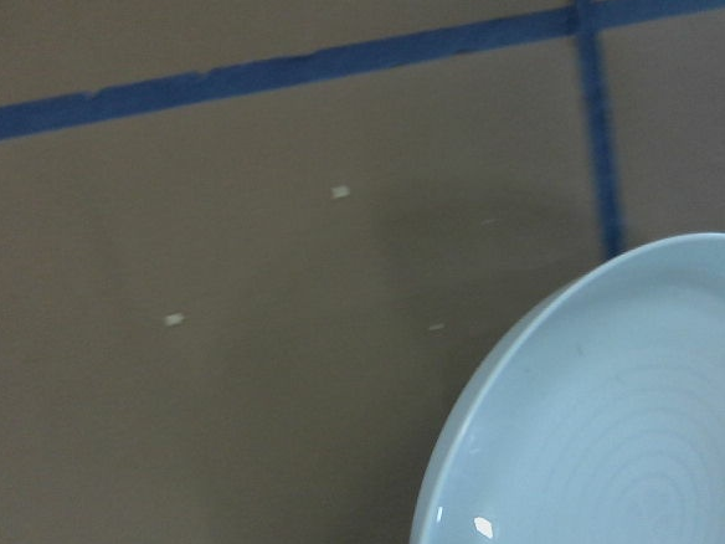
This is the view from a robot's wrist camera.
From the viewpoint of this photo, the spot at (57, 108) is 18.9 centimeters away.
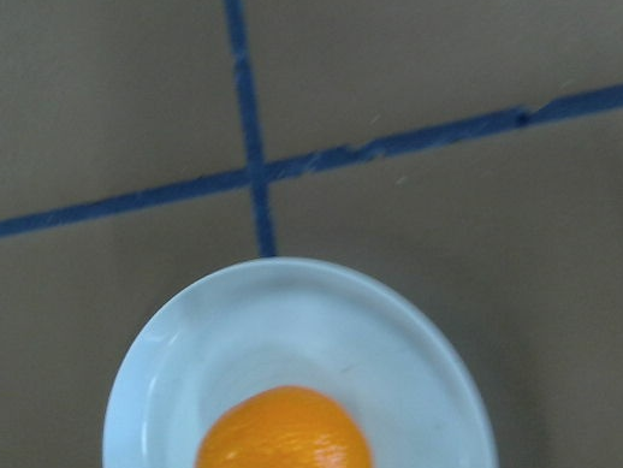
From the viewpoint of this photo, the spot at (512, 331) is 24.6 centimeters away.
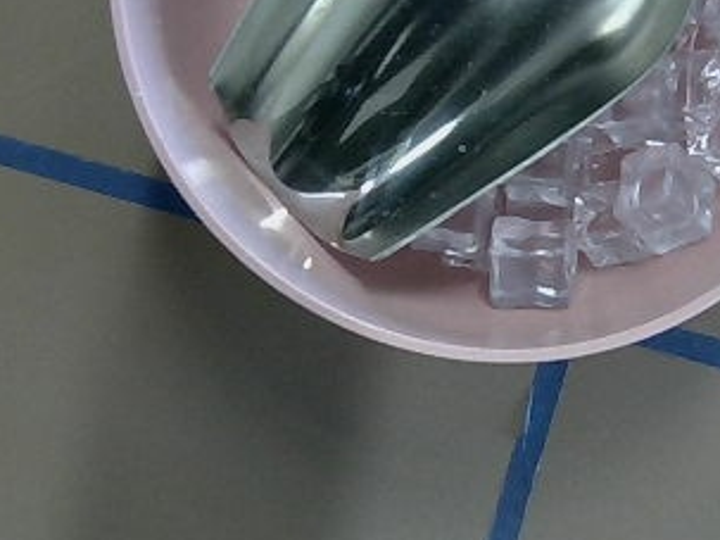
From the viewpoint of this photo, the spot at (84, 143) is 39.1 centimeters away.
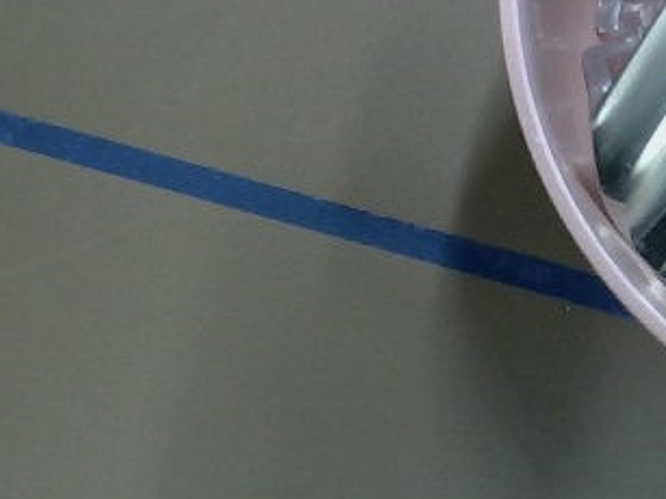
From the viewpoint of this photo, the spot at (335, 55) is 30.9 centimeters away.
